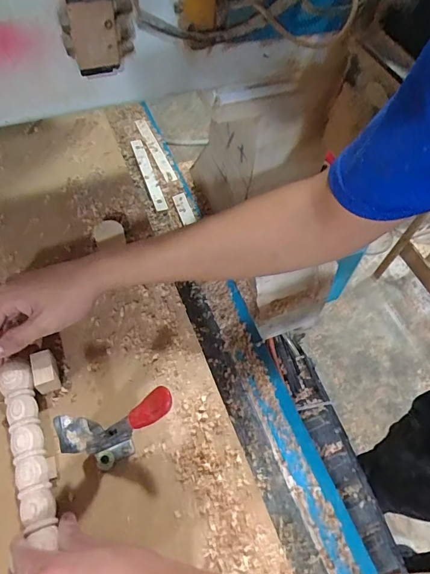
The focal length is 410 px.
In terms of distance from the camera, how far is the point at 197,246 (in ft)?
1.35

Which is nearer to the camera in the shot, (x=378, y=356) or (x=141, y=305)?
(x=141, y=305)

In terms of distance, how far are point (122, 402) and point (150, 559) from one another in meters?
0.17

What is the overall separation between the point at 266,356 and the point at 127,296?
24.5 cm

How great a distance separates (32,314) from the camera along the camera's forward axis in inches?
16.27

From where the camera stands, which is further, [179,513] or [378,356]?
[378,356]

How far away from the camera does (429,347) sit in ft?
5.05

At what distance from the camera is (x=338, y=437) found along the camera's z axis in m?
0.74

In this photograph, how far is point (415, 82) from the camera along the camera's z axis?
28.0 centimetres

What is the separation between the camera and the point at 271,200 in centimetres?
39.5

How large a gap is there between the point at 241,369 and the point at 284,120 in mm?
353

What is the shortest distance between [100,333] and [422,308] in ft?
4.96

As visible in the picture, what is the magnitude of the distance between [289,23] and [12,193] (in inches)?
18.23

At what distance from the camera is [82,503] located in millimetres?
396

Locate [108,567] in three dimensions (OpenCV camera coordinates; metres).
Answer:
(-0.077, 0.201, 0.297)

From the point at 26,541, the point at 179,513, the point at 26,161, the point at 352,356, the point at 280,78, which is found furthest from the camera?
the point at 352,356

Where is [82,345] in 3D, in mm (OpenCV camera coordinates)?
(-156, 69, 483)

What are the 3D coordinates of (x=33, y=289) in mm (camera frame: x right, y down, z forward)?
(-183, 3, 415)

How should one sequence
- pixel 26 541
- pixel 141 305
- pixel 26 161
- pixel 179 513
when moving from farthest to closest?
1. pixel 26 161
2. pixel 141 305
3. pixel 179 513
4. pixel 26 541

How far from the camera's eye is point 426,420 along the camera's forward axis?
523 millimetres

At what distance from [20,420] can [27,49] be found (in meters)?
0.34

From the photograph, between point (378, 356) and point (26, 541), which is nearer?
point (26, 541)

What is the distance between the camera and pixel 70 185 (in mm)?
620
